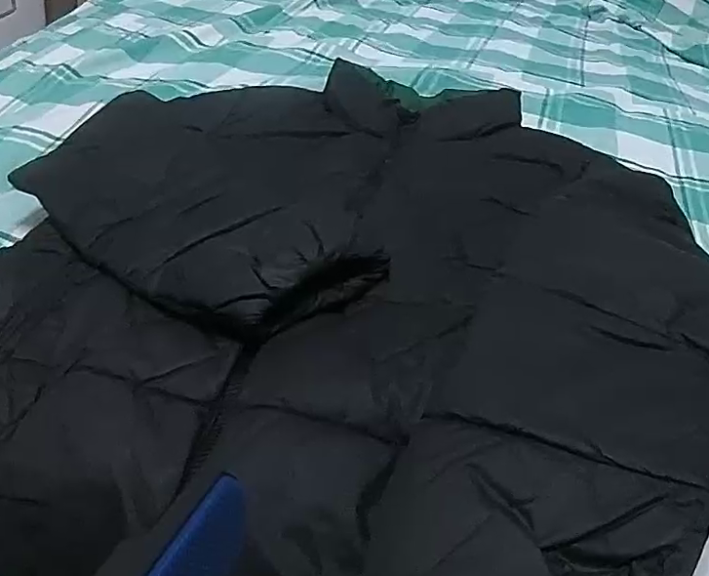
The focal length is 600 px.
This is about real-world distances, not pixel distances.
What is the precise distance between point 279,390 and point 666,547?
0.204 m

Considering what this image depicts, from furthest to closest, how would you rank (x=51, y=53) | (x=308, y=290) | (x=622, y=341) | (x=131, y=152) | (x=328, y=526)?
(x=51, y=53) → (x=131, y=152) → (x=308, y=290) → (x=622, y=341) → (x=328, y=526)

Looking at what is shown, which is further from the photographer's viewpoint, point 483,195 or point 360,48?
point 360,48

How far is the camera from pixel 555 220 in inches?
15.11

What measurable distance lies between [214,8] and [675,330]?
3.499ft

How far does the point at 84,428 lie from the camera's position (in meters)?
0.299

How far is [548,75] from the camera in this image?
88.1cm

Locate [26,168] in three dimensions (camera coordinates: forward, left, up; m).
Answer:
(0.495, 0.313, 0.109)

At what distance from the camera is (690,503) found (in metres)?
0.224

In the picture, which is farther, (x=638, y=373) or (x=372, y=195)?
(x=372, y=195)

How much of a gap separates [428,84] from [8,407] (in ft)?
2.178

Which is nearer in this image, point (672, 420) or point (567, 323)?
point (672, 420)

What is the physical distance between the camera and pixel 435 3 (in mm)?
1210

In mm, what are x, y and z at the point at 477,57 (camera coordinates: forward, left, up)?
(921, -190, 382)

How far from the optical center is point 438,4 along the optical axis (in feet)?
3.975

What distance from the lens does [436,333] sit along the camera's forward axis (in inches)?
13.49

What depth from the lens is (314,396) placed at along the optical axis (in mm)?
308

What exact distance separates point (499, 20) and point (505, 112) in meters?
0.635

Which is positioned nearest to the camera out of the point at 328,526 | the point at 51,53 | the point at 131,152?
the point at 328,526

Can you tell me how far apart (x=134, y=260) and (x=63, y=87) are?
528mm

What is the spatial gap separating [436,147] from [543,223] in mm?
237

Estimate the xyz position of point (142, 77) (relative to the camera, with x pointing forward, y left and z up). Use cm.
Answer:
(79.0, 31.6, 29.5)

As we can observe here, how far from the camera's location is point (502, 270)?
1.143 feet
